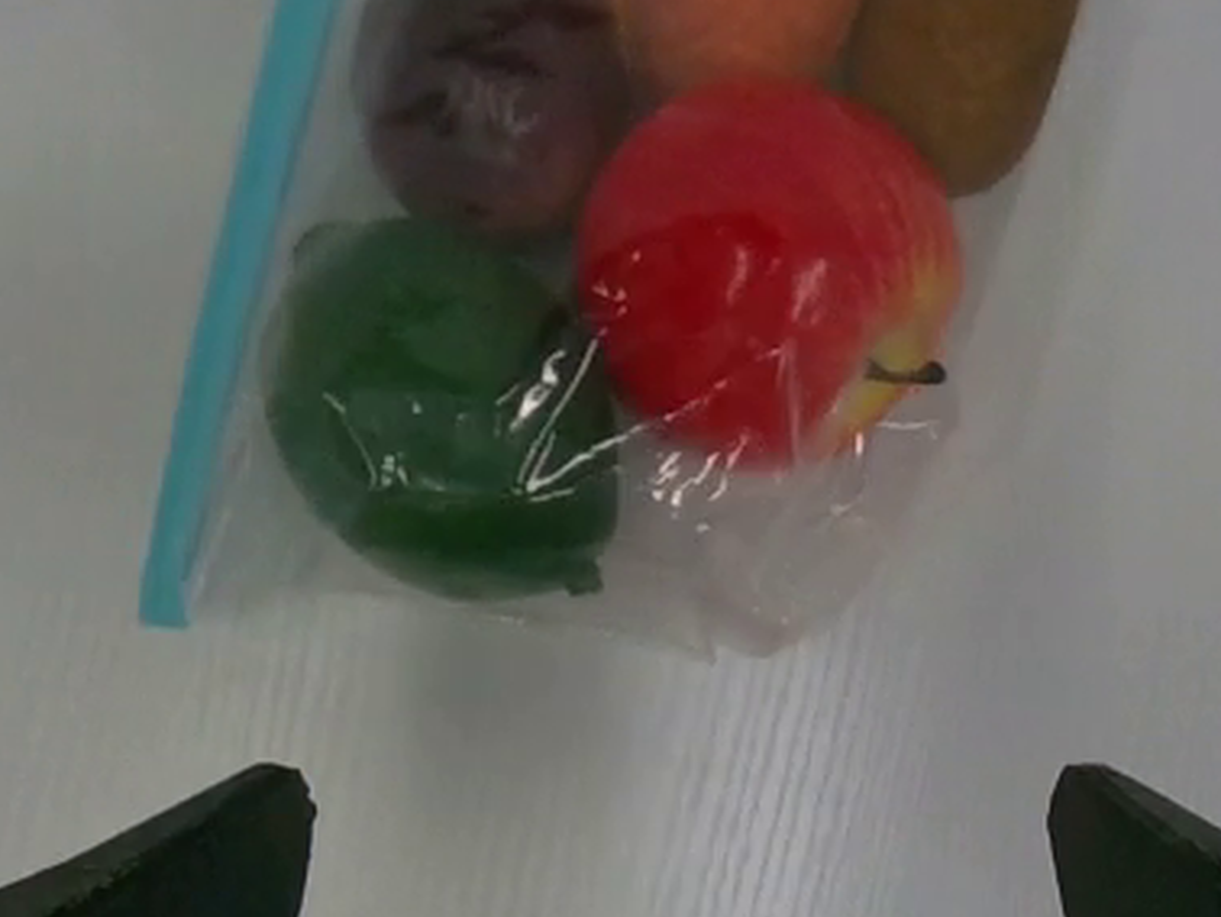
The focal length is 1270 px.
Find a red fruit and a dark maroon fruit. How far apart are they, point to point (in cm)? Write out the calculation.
Red fruit: at (767, 237), depth ~ 23.9 cm
Dark maroon fruit: at (489, 56), depth ~ 25.6 cm
Difference across the image ~ 7.0 cm
Depth difference = 25.6 - 23.9 = 1.7 cm
Total distance = sqrt(difference across the image**2 + depth difference**2) = sqrt(7.0**2 + 1.7**2) = 7.2 cm
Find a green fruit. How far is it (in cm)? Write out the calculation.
Location: (437, 395)
Edge pixels: (442, 227), (442, 595)
Span in pixels = 595 - 227 = 368 px
Physical span ~ 7.5 cm
Depth = focal length * physical span / span in pixels = 1270 * 7.5 / 368 = 25.9 cm
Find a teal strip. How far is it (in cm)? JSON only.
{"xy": [195, 469], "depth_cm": 28.1}
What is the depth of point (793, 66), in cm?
26.8
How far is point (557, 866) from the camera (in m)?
0.31
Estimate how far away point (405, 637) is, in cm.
30.2
